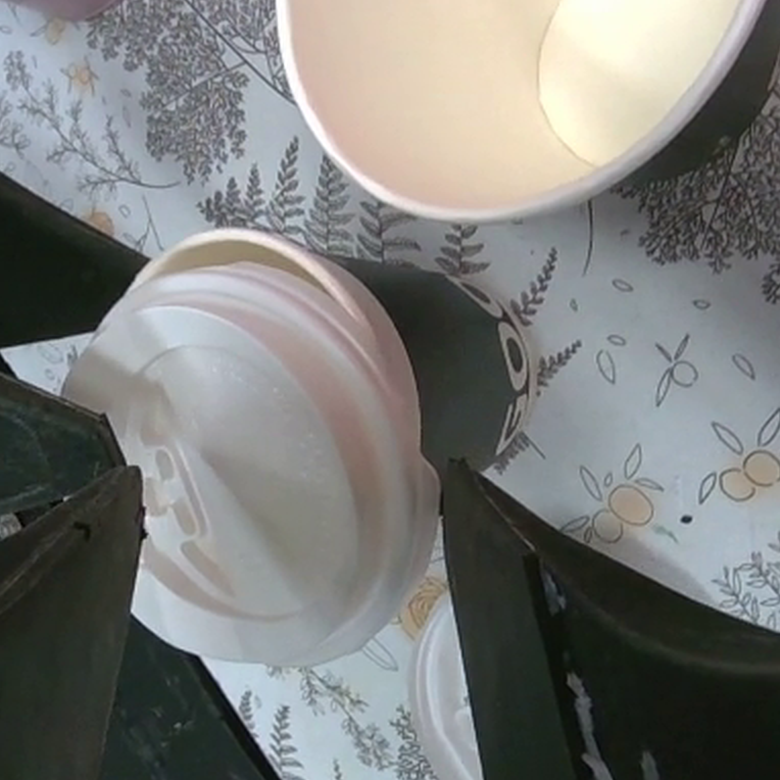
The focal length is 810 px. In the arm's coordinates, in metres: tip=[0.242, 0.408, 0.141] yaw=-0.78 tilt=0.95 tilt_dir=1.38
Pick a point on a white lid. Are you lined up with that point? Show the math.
White lid: pixel (286, 484)
Going straight down, the gripper lands at: (300, 480)
Error right in the image ≈ -0.004 m
Error up in the image ≈ -0.001 m
Image right, in the arm's axes = (cos(yaw), sin(yaw)) = (cos(-0.78), sin(-0.78)) = (0.711, -0.703)
Image up, in the arm's axes = (-sin(yaw), cos(yaw)) = (0.703, 0.711)
Move = error right * image right + error up * image up = -0.004 * (0.711, -0.703) + (-0.001) * (0.703, 0.711) = (-0.004, 0.002) m
Target = tip + move = (0.242, 0.408) + (-0.004, 0.002) = (0.238, 0.410) m
Length of the move = sqrt((-0.004)^2 + 0.002^2) = 0.004 m
Lined up (within 0.02 m)? 0.004 < 0.02, so yes
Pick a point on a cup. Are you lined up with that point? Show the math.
Cup: pixel (505, 50)
Going straight down, the gripper lands at: (300, 480)
Error right in the image ≈ -0.002 m
Error up in the image ≈ 0.098 m
Image right, in the arm's axes = (cos(yaw), sin(yaw)) = (cos(-0.78), sin(-0.78)) = (0.711, -0.703)
Image up, in the arm's axes = (-sin(yaw), cos(yaw)) = (0.703, 0.711)
Move = error right * image right + error up * image up = -0.002 * (0.711, -0.703) + 0.098 * (0.703, 0.711) = (0.067, 0.071) m
Target = tip + move = (0.242, 0.408) + (0.067, 0.071) = (0.309, 0.479) m
Length of the move = sqrt(0.067^2 + 0.071^2) = 0.098 m
Lined up (within 0.02 m)? 0.098 >= 0.02, so no
